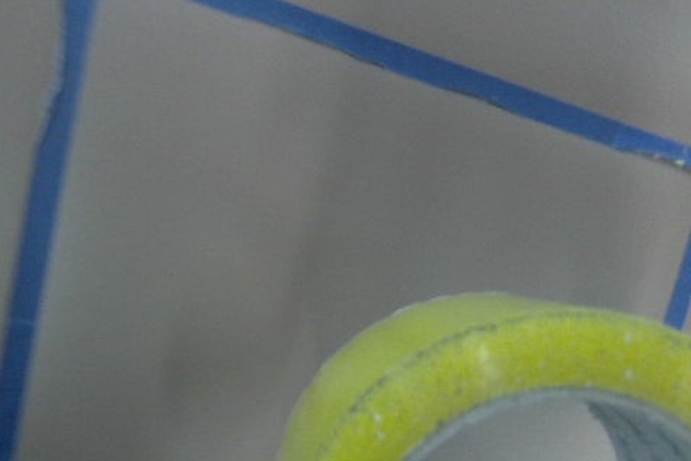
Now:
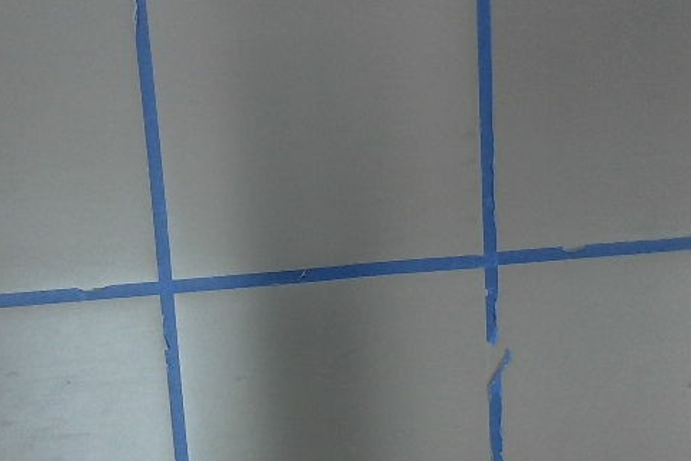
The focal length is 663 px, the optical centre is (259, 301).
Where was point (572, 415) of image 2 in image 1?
out of view
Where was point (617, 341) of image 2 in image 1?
out of view
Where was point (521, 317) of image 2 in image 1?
out of view
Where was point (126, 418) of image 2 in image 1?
out of view
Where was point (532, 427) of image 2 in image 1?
out of view
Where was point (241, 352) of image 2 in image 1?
out of view
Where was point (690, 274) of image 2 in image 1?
out of view
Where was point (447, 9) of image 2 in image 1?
[629, 290]
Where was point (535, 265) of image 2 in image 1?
out of view
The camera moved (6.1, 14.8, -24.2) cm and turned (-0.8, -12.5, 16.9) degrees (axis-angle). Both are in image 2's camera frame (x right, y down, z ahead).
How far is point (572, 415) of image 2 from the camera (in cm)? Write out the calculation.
In image 1: out of view, so can't triangulate
Depth ≈ 50.8 cm
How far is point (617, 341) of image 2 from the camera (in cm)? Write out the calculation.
In image 1: out of view, so can't triangulate
Depth ≈ 50.2 cm
